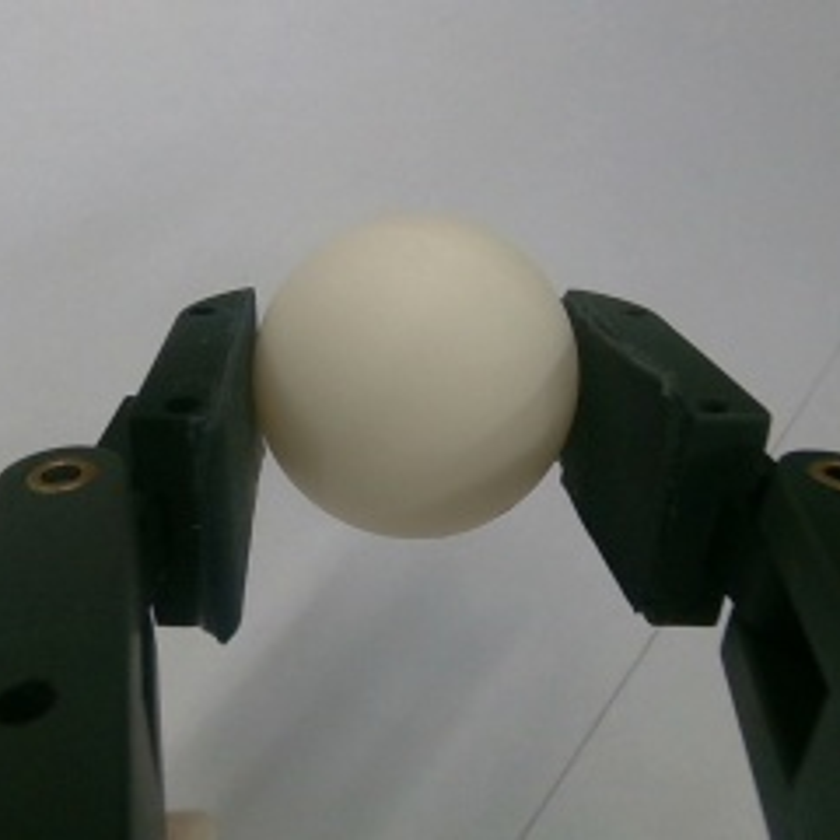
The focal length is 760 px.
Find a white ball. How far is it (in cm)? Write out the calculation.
Location: (414, 376)
Endpoints: (257, 376), (575, 376)
Size in the image = 575 - 257 = 318 px
Actual size ≈ 4.3 cm
Distance from the camera = focal length × actual size / size in the image = 760 × 4.3 / 318 = 10.3 cm
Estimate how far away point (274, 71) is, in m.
0.247
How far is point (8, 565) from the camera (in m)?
0.064
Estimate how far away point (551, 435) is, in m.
0.104
